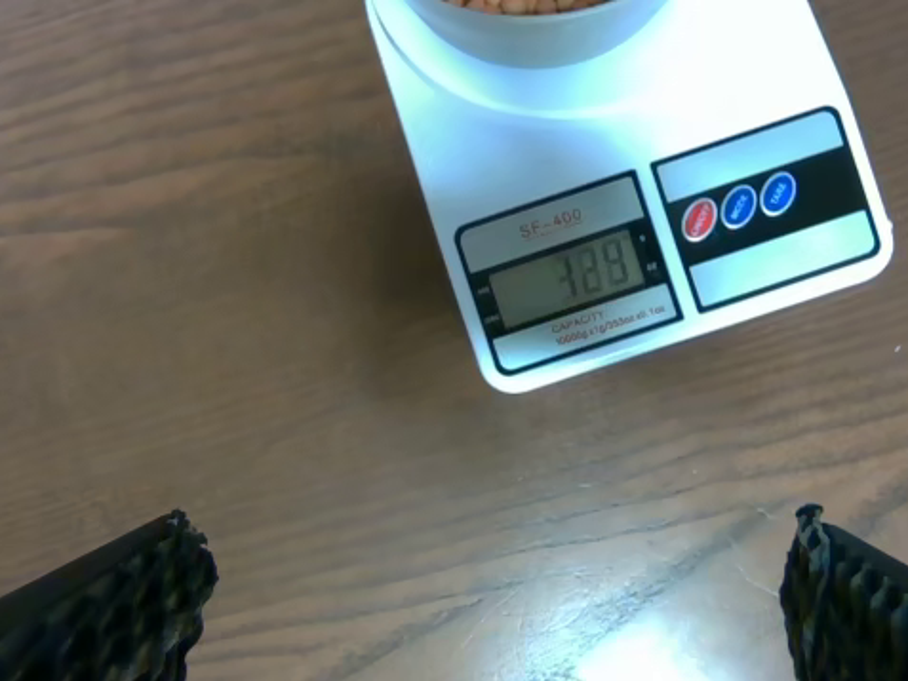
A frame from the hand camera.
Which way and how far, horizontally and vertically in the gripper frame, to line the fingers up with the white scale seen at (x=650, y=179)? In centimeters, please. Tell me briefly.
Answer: Shift 5.3 cm right and 2.9 cm up.
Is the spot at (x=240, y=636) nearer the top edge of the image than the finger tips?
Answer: No.
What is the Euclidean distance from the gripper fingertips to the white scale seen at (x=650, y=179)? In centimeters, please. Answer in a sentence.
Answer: From the fingertips, the distance to the white scale seen at (x=650, y=179) comes to 16.1 cm.
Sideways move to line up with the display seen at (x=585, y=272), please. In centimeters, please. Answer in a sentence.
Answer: The lateral offset of the display seen at (x=585, y=272) from the gripper fingertips is 3.0 cm right.
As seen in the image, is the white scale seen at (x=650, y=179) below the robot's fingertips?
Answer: No.
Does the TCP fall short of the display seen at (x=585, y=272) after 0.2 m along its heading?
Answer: no
